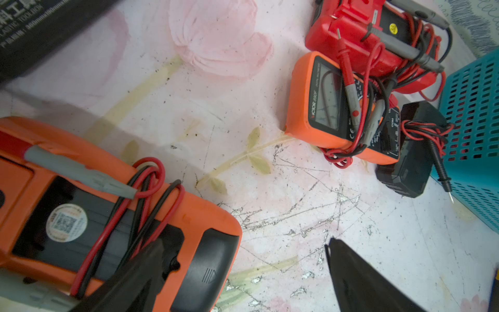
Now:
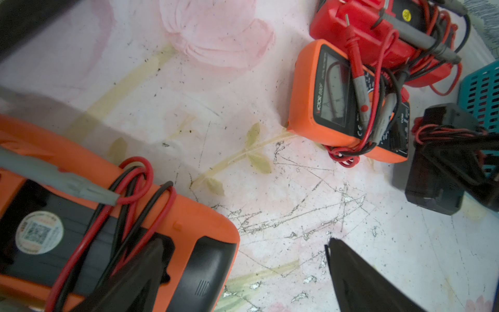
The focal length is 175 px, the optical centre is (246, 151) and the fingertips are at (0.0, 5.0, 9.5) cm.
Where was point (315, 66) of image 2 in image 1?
[310, 75]
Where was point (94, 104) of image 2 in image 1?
[110, 110]
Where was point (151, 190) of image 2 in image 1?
[163, 187]
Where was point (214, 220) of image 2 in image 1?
[219, 214]
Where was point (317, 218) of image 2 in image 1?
[314, 216]
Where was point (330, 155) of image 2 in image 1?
[325, 156]
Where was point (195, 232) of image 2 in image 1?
[202, 224]
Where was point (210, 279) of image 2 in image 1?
[216, 267]
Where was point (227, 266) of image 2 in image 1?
[231, 257]
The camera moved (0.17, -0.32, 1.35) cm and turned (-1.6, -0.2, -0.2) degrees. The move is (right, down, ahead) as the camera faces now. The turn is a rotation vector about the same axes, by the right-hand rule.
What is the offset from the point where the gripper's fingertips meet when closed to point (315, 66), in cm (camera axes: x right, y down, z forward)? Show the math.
Same point in image 1: (310, 75)
Lens distortion: small
With the camera's turn undone = (310, 75) rotated by (1.6, 0.2, 0.2) degrees = (312, 69)
Shift in x = 312 - 315 = -3 px, too small to triangulate
Depth by eye ~ 15.0 cm
Right of the camera ~ 6.0 cm
Down from the camera ~ -6.8 cm
From the fingertips = (right, down, depth) - fingertips = (6.0, -6.8, 15.0) - (0.0, 5.0, 9.5) = (6.0, -11.8, 5.5) cm
Would the fingertips close on that exact spot? no
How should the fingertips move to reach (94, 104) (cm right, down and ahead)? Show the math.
Same point in image 1: (110, 110)
Lens distortion: small
With the camera's turn undone = (110, 110) rotated by (1.6, 0.2, 0.2) degrees = (110, 104)
Shift in x = 110 - 94 = 16 px
Pixels from centre = 110 - 246 = -136 px
Depth = (focal length * move right - pixels from centre * move ahead) / shift = (175 * 0.17 - (-136) * 1.35) / 16 = (29.75 - (-183.6)) / 16 = 213.35 / 16 = 13.3 cm
Right of the camera ~ -11.6 cm
Down from the camera ~ -3.4 cm
From the fingertips = (right, down, depth) - fingertips = (-11.6, -3.4, 13.3) - (0.0, 5.0, 9.5) = (-11.6, -8.4, 3.8) cm
Would the fingertips close on that exact spot? no
